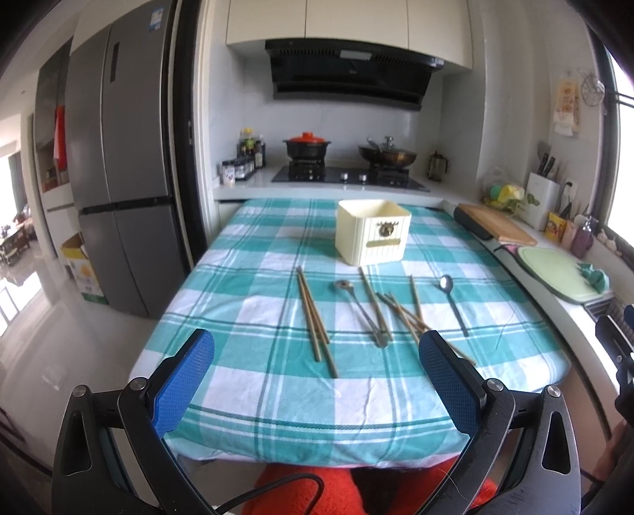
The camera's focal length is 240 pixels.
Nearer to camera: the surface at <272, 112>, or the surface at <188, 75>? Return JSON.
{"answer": "surface at <188, 75>"}
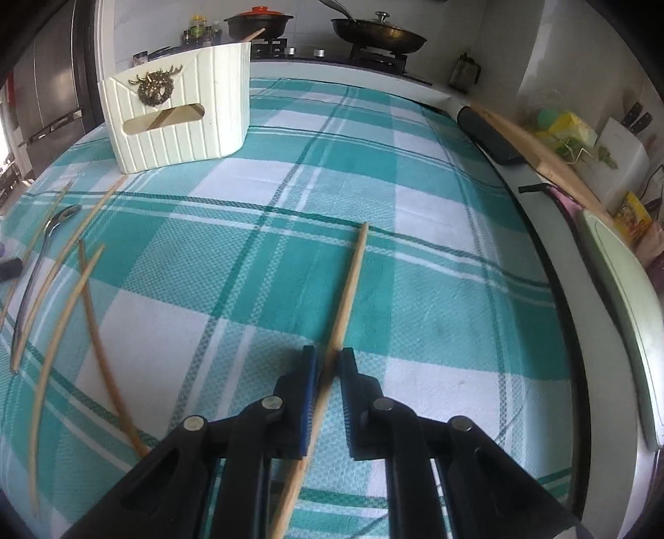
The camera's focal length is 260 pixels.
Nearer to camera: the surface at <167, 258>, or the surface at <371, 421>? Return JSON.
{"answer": "surface at <371, 421>"}
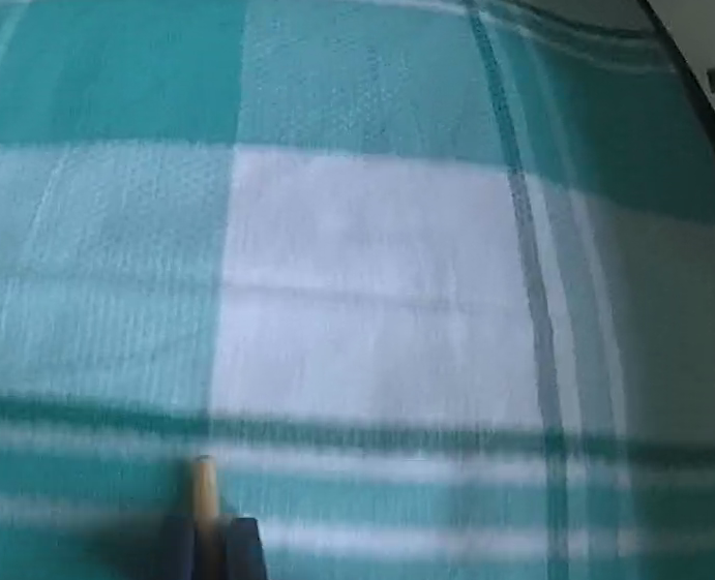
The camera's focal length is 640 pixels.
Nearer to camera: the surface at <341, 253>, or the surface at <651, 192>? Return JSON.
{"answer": "surface at <341, 253>"}
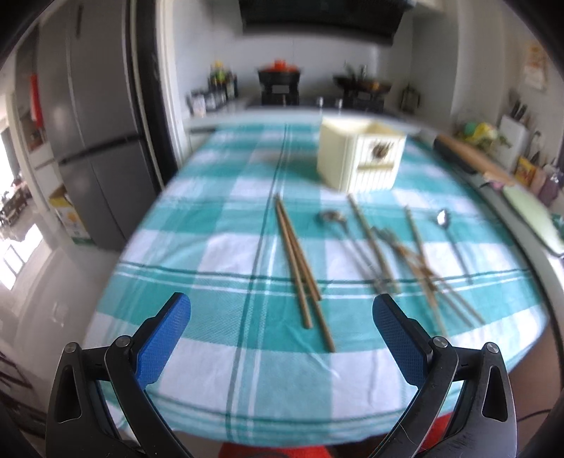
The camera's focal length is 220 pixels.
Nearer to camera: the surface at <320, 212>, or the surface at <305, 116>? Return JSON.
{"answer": "surface at <320, 212>"}
